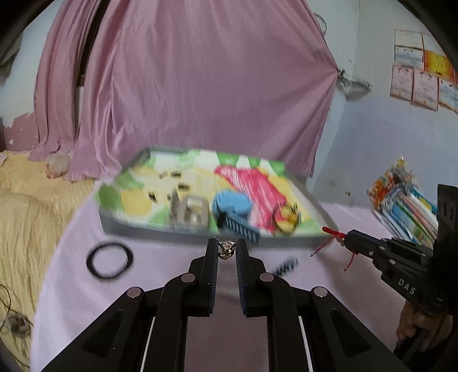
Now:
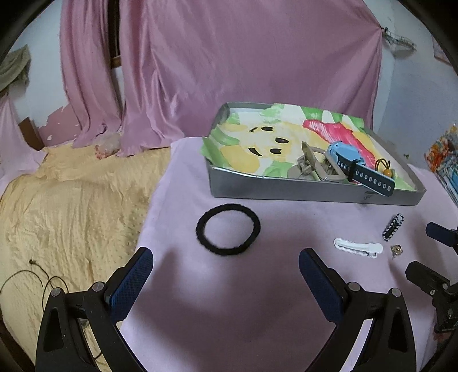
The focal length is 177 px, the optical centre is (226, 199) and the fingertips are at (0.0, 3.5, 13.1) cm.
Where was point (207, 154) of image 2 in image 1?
[98, 199]
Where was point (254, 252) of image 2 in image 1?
[123, 281]
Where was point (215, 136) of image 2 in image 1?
[120, 181]
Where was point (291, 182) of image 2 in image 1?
[153, 231]
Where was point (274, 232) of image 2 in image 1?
[142, 269]
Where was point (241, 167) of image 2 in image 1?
[132, 211]
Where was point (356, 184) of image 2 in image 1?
[222, 233]
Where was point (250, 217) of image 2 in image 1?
[127, 255]
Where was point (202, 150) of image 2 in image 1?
[97, 195]
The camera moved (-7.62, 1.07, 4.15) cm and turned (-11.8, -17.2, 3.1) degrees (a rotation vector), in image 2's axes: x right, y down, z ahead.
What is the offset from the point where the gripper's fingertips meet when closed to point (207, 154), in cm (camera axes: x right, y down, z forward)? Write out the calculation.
In image 1: (98, 199)
Lens distortion: too large to triangulate
Depth by eye ≈ 15.5 cm
Right of the camera ≈ -1.7 cm
Down from the camera ≈ -4.1 cm
Offset = (right, down, depth) − fingertips = (-1.7, -4.1, 15.5) − (0.0, 3.5, 13.1) = (-1.7, -7.6, 2.4) cm
Between the fingers? no
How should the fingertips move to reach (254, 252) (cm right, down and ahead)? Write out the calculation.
In image 1: (123, 281)
Lens distortion: too large to triangulate
Depth by eye ≈ 13.8 cm
Right of the camera ≈ 2.3 cm
Down from the camera ≈ 4.3 cm
Offset = (right, down, depth) − fingertips = (2.3, 4.3, 13.8) − (0.0, 3.5, 13.1) = (2.3, 0.8, 0.7) cm
Between the fingers? maybe
